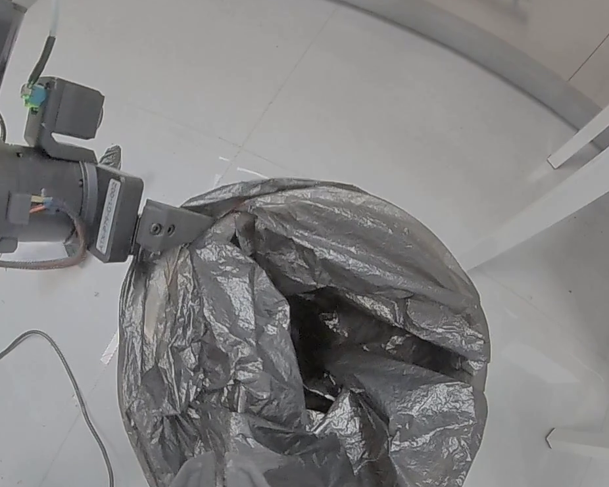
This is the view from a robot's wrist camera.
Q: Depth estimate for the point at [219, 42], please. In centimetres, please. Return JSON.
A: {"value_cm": 62.3}
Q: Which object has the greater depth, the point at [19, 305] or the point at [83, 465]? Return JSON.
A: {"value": "point at [19, 305]"}
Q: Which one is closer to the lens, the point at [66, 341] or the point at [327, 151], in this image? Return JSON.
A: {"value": "point at [66, 341]"}
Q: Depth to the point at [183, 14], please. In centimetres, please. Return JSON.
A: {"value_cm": 64.6}
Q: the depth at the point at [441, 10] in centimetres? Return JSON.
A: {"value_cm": 59.2}
